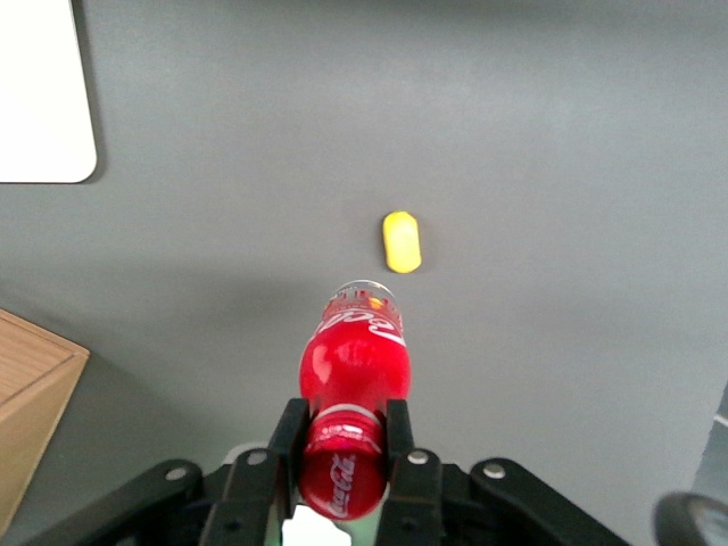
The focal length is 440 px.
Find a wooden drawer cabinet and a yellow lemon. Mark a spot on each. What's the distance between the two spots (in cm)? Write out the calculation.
Wooden drawer cabinet: at (29, 398), depth ≈ 50.6 cm
Yellow lemon: at (400, 241), depth ≈ 55.3 cm
Offset across the image ≈ 47.5 cm
Depth offset = 55.3 − 50.6 = 4.7 cm
Straight-line distance = √(offset across the image² + depth offset²) = √(47.5² + 4.7²) = 47.7 cm
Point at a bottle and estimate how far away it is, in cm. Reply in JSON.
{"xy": [355, 364], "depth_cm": 16.6}
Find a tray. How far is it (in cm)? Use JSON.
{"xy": [43, 97], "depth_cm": 52.6}
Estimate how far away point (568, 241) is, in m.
0.610
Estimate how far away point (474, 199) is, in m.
0.588
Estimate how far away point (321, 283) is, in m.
0.610
